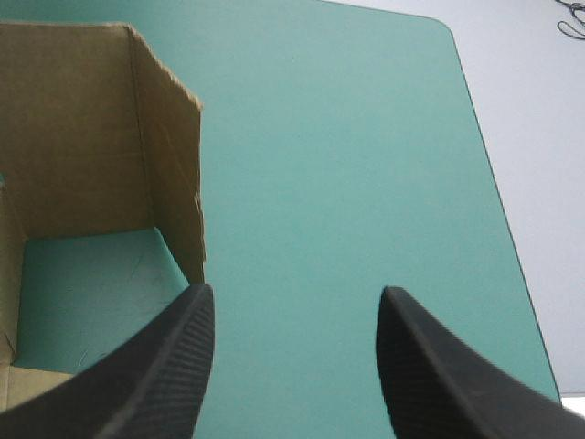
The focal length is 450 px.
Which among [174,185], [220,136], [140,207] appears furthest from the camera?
[220,136]

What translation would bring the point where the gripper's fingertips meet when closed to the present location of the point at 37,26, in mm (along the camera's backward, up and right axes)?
(-142, 131, -149)

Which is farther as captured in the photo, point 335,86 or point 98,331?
point 335,86

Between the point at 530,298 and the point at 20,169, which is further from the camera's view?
the point at 530,298

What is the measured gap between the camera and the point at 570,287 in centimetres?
47.0

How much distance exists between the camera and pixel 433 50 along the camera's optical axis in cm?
63.2

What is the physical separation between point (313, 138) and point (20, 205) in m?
0.288

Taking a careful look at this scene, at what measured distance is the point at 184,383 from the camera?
9.4cm

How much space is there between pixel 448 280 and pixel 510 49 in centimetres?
42.8

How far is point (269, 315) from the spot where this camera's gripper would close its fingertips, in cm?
27.3

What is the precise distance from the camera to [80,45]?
27.8cm

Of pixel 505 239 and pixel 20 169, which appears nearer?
pixel 20 169

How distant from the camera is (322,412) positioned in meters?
0.355

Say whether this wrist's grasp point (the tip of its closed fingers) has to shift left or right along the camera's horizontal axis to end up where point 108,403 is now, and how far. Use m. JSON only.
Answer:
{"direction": "left", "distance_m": 0.028}

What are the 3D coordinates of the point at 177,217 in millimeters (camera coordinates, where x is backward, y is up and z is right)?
(-336, -14, -85)

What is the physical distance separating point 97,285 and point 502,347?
0.359 metres

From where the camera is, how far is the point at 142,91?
0.301 m

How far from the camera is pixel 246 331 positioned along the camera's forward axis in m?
0.375

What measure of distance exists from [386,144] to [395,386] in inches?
17.21

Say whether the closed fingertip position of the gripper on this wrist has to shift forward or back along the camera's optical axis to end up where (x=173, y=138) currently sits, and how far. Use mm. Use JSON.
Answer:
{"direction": "forward", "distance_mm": 163}

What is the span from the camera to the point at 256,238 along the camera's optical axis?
423 mm

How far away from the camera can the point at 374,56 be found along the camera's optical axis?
60.1 cm

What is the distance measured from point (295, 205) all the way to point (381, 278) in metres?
0.109

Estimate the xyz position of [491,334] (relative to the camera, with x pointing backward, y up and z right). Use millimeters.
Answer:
(-421, -125, 184)

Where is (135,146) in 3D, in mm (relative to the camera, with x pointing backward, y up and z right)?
(-342, 39, -118)

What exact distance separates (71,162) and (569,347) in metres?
0.469

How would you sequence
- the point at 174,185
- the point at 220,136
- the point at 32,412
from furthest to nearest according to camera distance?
the point at 220,136 → the point at 174,185 → the point at 32,412
